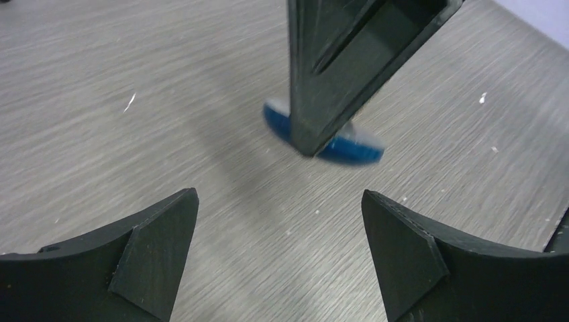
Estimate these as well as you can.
- How much space is there between your fingertips and the dish at (342, 144)? Reply in plain English.
- It measures 42 mm.
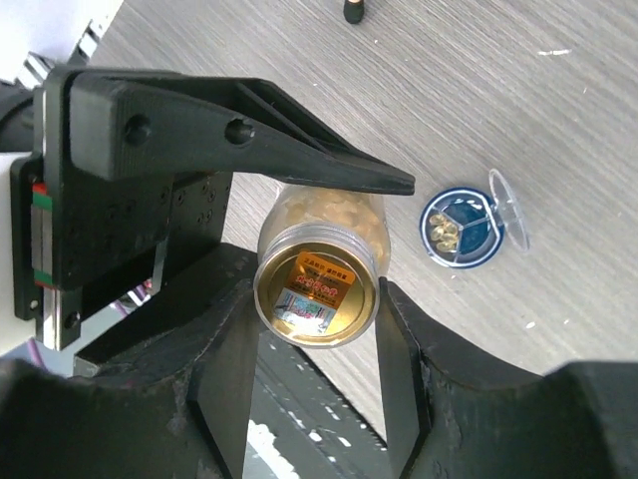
- How much space is there between your fingertips and the orange-and-white label at (316, 297)? Reply in plain English.
- It measures 15 mm.
